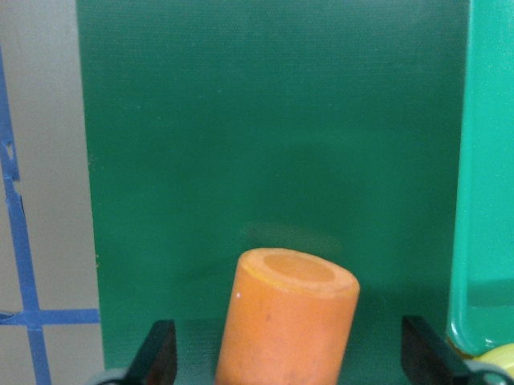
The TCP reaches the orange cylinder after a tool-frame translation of 0.000 m to the right, 0.024 m up and 0.030 m back.
